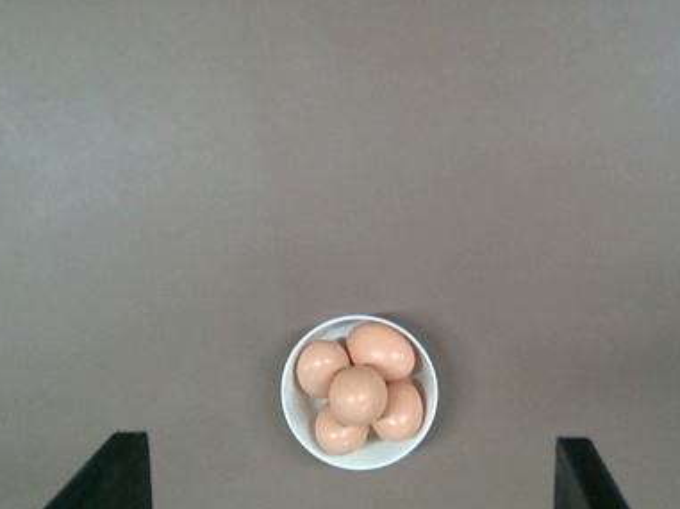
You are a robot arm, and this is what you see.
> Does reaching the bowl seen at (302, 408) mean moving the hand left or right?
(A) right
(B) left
B
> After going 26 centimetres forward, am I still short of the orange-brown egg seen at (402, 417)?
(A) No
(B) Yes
B
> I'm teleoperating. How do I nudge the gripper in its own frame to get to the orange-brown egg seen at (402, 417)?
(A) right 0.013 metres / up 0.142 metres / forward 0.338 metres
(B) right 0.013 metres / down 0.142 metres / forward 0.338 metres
B
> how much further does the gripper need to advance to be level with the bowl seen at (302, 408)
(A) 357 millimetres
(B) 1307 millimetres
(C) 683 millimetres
A
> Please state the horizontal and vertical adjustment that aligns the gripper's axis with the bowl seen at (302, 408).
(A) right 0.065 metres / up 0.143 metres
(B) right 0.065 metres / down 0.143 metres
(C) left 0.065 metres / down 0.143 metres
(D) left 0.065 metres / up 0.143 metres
C
